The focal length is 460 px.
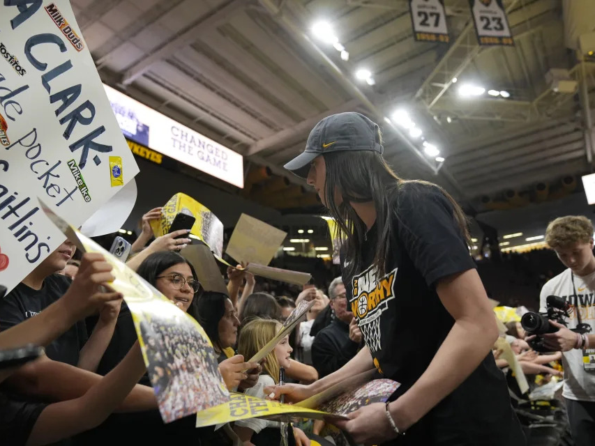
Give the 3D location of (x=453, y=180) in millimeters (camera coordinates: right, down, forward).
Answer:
(4128, -1134, 12125)

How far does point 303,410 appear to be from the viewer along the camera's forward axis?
868mm

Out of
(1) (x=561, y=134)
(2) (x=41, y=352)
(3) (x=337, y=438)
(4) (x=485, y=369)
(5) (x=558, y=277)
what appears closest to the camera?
(2) (x=41, y=352)

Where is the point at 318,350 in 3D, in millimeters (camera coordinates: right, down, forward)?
(141, 862, 3093)

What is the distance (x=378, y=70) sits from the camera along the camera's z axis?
7.52 m

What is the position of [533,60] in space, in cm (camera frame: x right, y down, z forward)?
(400, -274, 775)

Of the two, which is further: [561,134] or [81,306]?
[561,134]

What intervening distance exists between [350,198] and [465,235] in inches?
12.3

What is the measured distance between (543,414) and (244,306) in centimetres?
297

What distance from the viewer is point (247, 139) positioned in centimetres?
899

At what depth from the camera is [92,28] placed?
5865 millimetres

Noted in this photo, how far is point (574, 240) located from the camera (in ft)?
8.24

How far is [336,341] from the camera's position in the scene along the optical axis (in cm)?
306

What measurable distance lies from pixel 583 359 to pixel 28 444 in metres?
2.67

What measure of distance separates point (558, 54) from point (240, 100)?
532cm

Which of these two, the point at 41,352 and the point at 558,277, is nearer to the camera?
the point at 41,352

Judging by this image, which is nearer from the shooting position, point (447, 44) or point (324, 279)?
point (447, 44)

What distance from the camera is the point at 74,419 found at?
971 millimetres

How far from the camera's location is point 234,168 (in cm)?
749

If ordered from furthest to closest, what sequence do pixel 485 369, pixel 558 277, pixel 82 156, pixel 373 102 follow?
pixel 373 102 > pixel 558 277 > pixel 82 156 > pixel 485 369

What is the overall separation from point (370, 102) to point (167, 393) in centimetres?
752

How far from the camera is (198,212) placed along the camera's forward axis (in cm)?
264

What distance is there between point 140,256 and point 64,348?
0.67 metres
